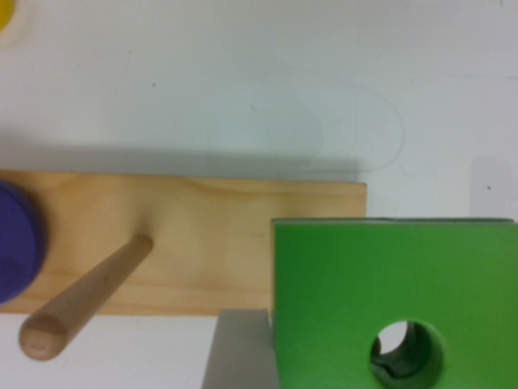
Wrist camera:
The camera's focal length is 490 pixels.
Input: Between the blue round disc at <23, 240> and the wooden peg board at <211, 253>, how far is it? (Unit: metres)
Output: As the crow flies, the wooden peg board at <211, 253> to the blue round disc at <23, 240> is 0.108 metres.
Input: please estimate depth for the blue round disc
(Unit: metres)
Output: The camera's distance to the blue round disc comes out to 0.285 metres.
